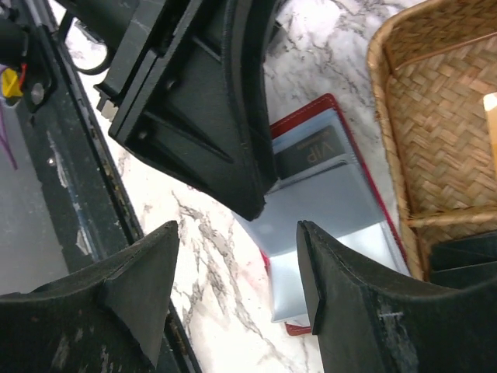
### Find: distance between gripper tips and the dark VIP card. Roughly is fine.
99 mm, roughly.

